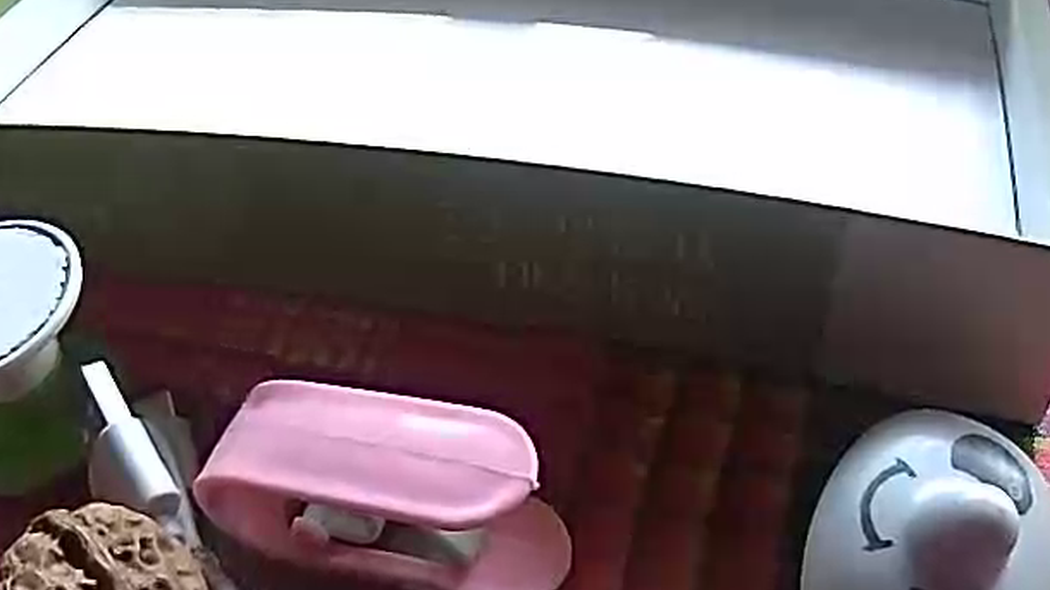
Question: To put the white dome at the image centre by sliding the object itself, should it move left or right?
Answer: left

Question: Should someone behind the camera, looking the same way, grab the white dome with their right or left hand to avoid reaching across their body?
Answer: right

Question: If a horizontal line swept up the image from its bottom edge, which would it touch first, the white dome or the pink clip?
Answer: the white dome

